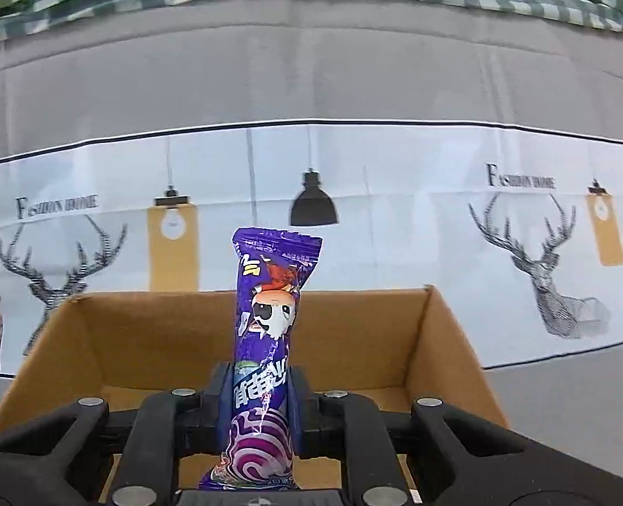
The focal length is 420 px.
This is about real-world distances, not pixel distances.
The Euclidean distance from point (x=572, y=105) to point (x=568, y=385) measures 17 inches.
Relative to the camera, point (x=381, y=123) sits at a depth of 20 inches.
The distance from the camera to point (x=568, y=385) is 15 inches.
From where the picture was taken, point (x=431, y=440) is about 3 inches away.
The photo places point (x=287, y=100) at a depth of 19 inches.
